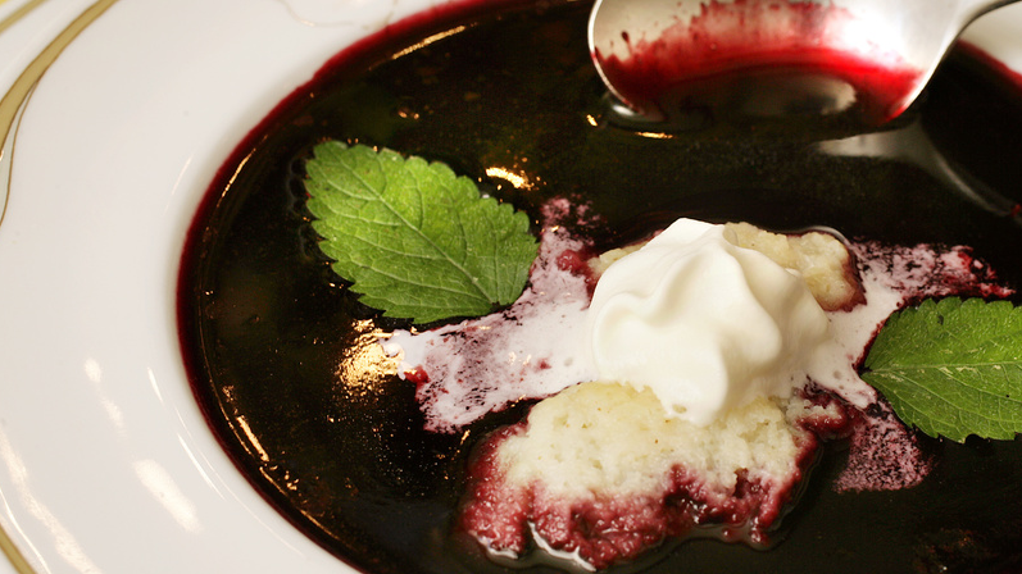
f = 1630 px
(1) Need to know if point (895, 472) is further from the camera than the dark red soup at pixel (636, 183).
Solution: nope
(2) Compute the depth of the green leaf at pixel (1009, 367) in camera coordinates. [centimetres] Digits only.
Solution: 26.5
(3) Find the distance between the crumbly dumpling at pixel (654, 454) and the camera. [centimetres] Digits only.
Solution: 24.9
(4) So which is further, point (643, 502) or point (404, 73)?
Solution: point (404, 73)
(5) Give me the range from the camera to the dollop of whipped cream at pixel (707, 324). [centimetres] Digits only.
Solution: 24.9
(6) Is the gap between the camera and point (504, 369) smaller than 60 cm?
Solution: yep
